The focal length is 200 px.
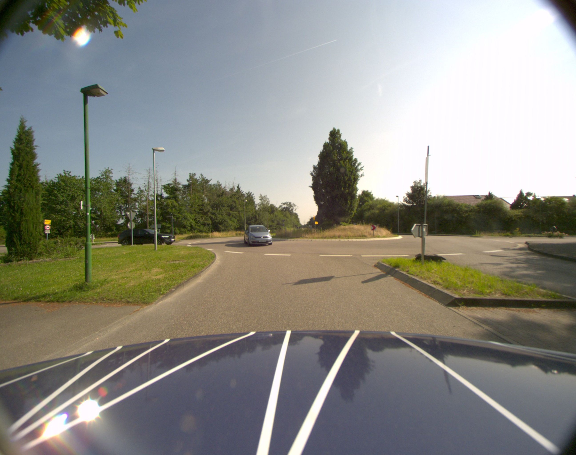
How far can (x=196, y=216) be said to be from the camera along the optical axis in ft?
152

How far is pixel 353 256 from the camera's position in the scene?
403 inches

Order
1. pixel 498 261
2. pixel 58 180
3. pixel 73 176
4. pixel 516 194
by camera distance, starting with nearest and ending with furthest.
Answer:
pixel 498 261 < pixel 73 176 < pixel 58 180 < pixel 516 194

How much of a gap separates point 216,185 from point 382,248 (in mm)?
65854

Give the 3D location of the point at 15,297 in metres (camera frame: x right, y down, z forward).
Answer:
(-6.84, 1.70, 5.06)

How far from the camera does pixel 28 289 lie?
18.1 ft

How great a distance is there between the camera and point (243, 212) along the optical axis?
188 ft

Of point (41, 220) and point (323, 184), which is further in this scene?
point (323, 184)

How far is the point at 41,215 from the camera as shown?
396 inches

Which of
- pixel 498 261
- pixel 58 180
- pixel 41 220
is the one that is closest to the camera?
pixel 498 261

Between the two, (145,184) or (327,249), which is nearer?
(327,249)

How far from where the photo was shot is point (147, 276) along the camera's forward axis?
6.40 meters

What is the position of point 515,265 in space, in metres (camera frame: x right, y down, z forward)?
(9.03, 1.41, 8.08)

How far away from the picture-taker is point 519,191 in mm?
36773

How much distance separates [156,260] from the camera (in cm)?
897

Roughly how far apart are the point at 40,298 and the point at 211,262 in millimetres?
4586

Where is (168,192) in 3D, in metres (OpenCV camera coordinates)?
(-26.60, -8.28, 44.74)

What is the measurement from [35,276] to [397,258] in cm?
1434

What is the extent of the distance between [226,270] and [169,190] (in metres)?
45.4

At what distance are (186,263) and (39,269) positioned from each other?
645 centimetres

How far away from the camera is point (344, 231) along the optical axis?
67.5ft

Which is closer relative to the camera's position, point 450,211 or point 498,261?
point 498,261

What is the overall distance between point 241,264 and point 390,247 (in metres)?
10.1
